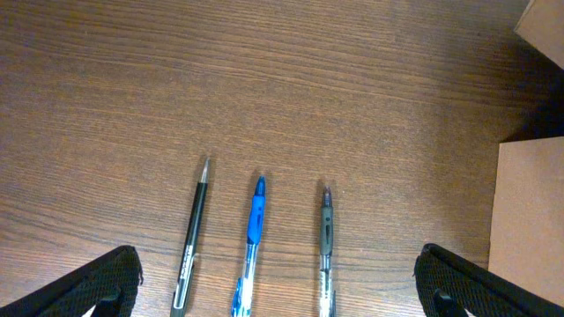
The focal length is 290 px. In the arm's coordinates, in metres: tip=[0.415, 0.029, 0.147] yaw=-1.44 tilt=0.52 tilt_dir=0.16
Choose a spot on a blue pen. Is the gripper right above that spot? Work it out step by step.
Blue pen: at (243, 291)
Spot straight below the gripper: (284, 208)
Offset right in the image ≈ -0.033 m
Offset up in the image ≈ -0.070 m
Image right, in the arm's axes = (cos(yaw), sin(yaw)) = (cos(-1.44), sin(-1.44)) = (0.130, -0.991)
Image up, in the arm's axes = (-sin(yaw), cos(yaw)) = (0.991, 0.130)
Move = offset right × image right + offset up × image up = -0.033 × (0.130, -0.991) + (-0.070) × (0.991, 0.130) = (-0.074, 0.024) m
New position = tip + move = (0.415, 0.029) + (-0.074, 0.024) = (0.341, 0.053) m
Distance to move = √((-0.074)² + 0.024²) = 0.078 m
Lined up (within 0.02 m)? 0.078 ≥ 0.02, so no
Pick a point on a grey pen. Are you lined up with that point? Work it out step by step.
Grey pen: at (187, 264)
Spot straight below the gripper: (284, 208)
Offset right in the image ≈ -0.081 m
Offset up in the image ≈ -0.048 m
Image right, in the arm's axes = (cos(yaw), sin(yaw)) = (cos(-1.44), sin(-1.44)) = (0.130, -0.991)
Image up, in the arm's axes = (-sin(yaw), cos(yaw)) = (0.991, 0.130)
Move = offset right × image right + offset up × image up = -0.081 × (0.130, -0.991) + (-0.048) × (0.991, 0.130) = (-0.058, 0.074) m
New position = tip + move = (0.415, 0.029) + (-0.058, 0.074) = (0.357, 0.103) m
Distance to move = √((-0.058)² + 0.074²) = 0.094 m
Lined up (within 0.02 m)? 0.094 ≥ 0.02, so no
